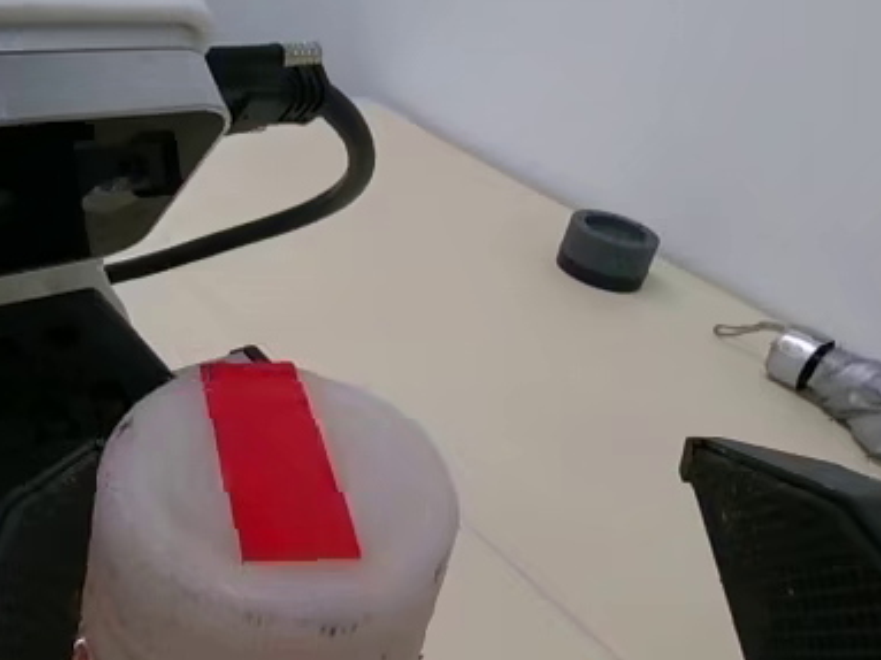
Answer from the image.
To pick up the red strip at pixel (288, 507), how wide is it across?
13 millimetres
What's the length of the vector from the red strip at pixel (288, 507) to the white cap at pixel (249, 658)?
17 millimetres
